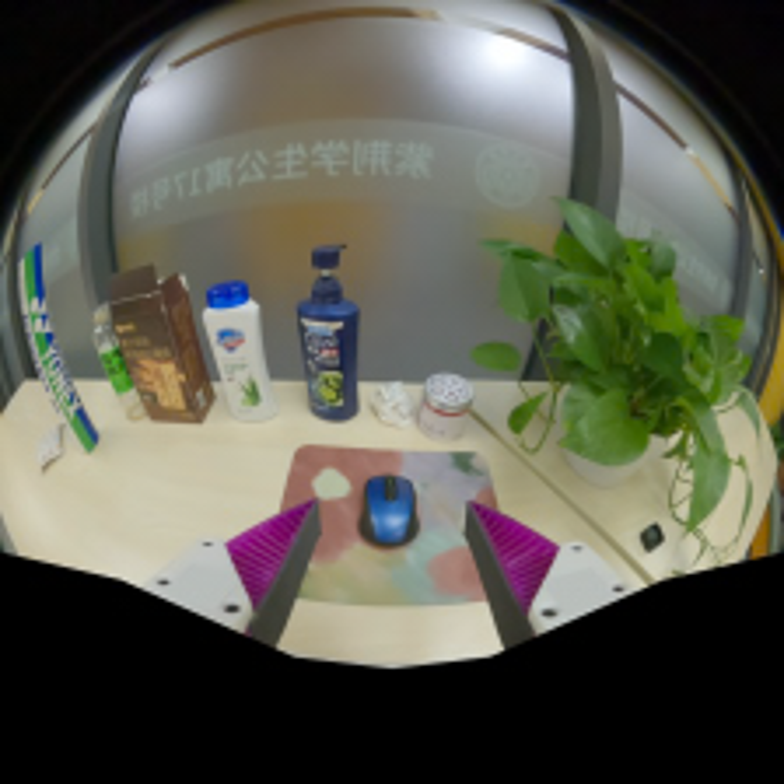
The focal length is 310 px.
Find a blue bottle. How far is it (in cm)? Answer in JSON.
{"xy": [327, 323], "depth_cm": 34.5}
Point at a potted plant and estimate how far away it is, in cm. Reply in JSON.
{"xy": [631, 365], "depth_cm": 25.4}
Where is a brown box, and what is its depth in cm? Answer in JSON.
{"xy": [152, 323], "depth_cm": 29.7}
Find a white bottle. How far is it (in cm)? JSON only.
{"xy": [232, 320], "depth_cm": 32.7}
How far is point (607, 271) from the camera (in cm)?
23.1
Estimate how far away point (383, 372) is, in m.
0.63
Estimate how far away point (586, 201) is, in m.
0.36
